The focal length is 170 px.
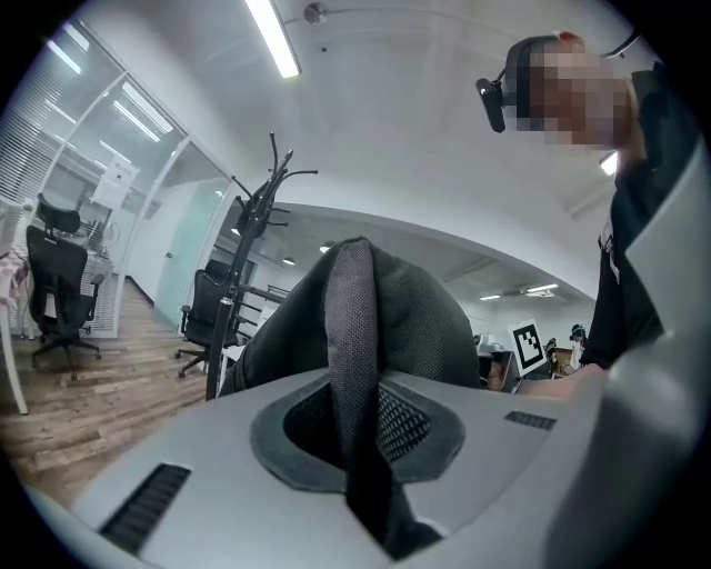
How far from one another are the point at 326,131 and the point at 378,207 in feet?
5.31

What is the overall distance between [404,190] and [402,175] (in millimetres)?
249

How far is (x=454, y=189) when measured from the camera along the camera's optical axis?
1.72m

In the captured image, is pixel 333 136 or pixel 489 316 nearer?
pixel 333 136

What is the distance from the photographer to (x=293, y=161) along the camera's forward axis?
206.9 cm

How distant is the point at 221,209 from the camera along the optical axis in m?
1.86

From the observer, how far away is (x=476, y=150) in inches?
65.78

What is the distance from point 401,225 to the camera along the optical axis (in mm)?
1776

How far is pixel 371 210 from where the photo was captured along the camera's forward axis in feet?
5.82

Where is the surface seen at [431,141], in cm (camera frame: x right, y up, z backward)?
(107.9, 196.1, -177.4)

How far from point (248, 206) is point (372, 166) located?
6.104ft

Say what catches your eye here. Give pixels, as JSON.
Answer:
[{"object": "bag", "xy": [418, 323]}]

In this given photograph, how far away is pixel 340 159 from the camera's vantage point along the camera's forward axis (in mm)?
1959

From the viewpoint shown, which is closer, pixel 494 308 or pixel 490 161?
pixel 490 161

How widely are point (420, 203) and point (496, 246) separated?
1012 mm

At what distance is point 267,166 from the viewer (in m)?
2.14

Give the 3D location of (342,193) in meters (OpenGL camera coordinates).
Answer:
(-0.126, 1.076, -1.861)

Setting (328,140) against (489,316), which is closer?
(328,140)
